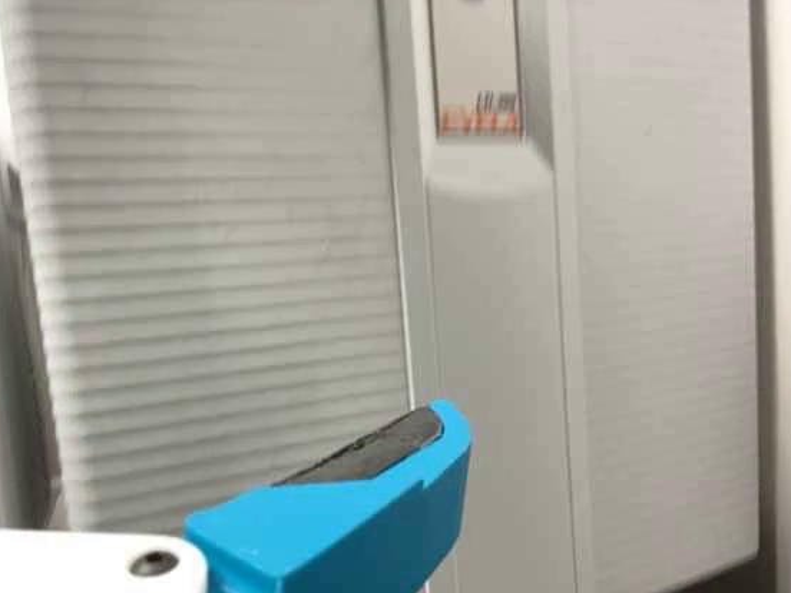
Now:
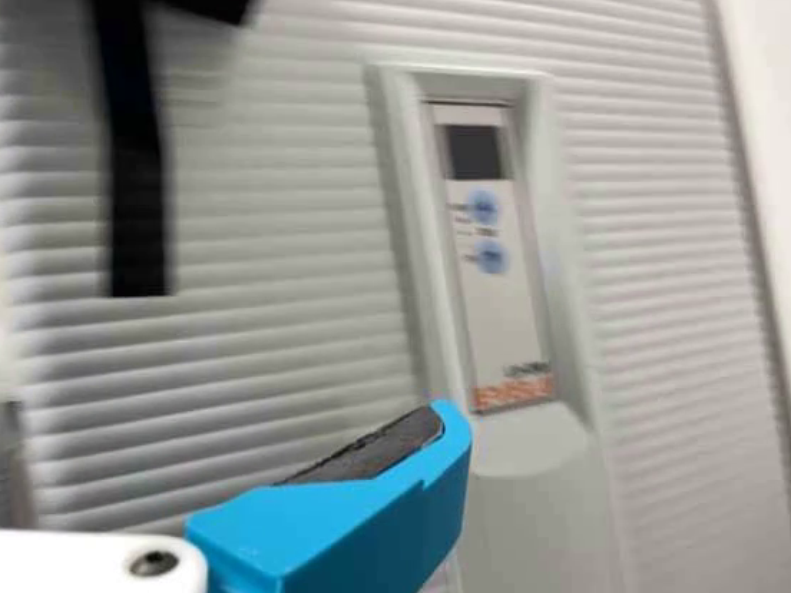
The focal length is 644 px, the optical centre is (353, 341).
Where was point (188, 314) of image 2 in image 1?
out of view
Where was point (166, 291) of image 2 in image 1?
out of view
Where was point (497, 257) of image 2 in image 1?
out of view
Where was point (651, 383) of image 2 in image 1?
[623, 138]
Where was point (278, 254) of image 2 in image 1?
out of view
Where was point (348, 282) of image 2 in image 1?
out of view
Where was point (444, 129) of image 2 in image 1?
out of view
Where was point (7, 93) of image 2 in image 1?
out of view
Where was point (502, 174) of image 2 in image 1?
out of view
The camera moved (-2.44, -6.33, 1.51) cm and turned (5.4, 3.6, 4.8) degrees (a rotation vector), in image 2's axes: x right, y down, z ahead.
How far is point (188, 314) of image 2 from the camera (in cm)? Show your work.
Match in image 1: out of view, so can't triangulate
Depth: about 15.1 cm
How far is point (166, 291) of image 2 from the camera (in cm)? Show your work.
Match in image 1: out of view, so can't triangulate
Depth: about 14.9 cm
